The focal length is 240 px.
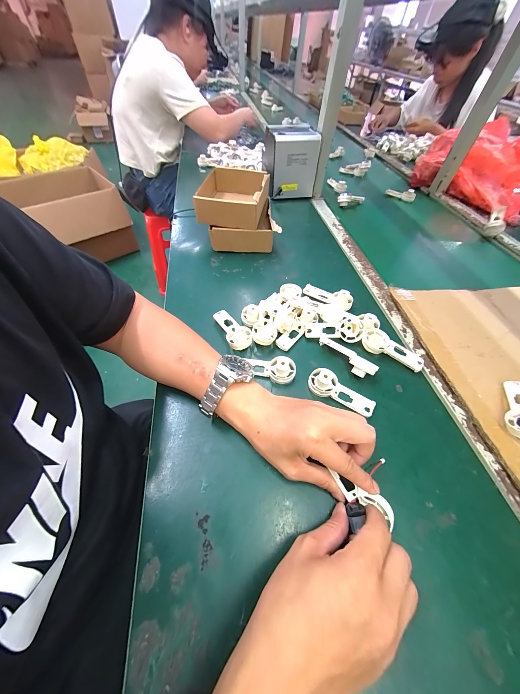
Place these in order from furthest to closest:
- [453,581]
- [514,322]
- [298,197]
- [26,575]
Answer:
[298,197] → [514,322] → [453,581] → [26,575]

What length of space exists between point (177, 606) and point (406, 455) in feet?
0.936

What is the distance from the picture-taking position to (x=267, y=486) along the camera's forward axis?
272 millimetres

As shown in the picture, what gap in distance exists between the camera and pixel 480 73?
1.077 meters

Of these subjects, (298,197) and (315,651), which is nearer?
(315,651)

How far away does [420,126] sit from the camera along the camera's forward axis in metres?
1.162

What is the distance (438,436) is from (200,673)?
336 millimetres

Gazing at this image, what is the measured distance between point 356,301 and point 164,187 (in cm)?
108.8

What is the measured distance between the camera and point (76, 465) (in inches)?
10.13

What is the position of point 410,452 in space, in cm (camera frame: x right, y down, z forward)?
(18.8, 13.1, 29.5)

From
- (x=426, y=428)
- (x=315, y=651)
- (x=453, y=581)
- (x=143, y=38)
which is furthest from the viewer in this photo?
(x=143, y=38)

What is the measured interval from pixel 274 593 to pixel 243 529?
84mm

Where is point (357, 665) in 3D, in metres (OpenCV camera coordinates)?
(0.062, 0.200, 0.148)

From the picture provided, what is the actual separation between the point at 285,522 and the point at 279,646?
0.343ft

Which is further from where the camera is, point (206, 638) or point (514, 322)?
point (514, 322)

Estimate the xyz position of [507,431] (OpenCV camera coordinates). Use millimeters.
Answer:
(311, 106, 297)

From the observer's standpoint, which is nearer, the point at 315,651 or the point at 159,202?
the point at 315,651

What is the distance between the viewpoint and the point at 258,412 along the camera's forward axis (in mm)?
269

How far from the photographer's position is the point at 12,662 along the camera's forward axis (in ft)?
0.601

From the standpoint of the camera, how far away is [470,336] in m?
0.404

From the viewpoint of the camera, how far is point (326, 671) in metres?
0.145

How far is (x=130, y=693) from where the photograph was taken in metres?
0.186

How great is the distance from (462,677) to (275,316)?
1.326ft
